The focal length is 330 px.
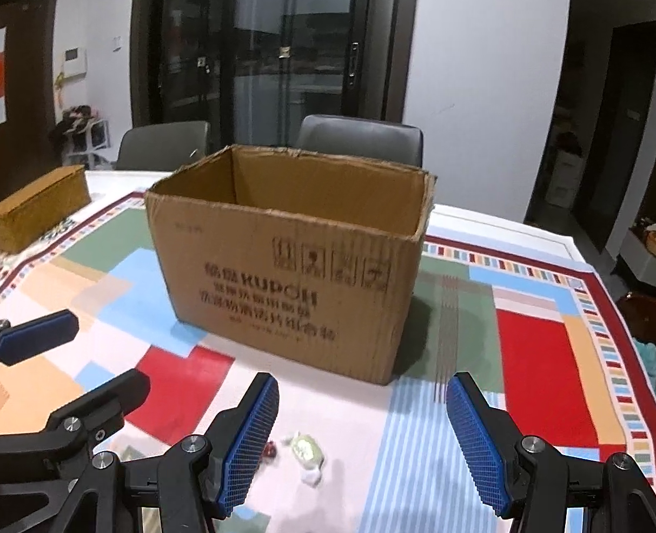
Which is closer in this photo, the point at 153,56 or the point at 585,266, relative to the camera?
the point at 585,266

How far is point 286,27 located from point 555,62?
114.3 cm

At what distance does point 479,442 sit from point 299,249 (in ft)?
0.537

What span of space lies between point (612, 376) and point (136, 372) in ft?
1.422

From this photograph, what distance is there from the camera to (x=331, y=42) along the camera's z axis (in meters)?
1.228

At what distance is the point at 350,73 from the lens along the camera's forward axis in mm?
1254

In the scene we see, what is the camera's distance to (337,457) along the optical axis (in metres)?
0.217

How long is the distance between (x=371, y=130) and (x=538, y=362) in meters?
0.751

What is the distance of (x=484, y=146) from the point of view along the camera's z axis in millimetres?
1153

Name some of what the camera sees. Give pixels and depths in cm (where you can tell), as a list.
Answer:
- pale green wrapped candy (307, 452): 21.7 cm
- small red scrap (271, 451)
- woven tan box (39, 208)
- open cardboard box (293, 283): 23.7 cm

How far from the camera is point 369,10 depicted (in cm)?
108.7

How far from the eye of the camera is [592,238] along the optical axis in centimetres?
222.4

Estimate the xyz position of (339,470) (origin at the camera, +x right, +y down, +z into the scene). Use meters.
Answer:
(0.006, 0.146, 0.208)

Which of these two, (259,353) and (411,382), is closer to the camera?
(411,382)

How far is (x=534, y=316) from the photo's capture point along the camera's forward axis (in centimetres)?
35.1

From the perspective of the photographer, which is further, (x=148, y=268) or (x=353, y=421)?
(x=148, y=268)

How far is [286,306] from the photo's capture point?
9.94 inches

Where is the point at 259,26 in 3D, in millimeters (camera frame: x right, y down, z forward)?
(-354, -1141, 1269)
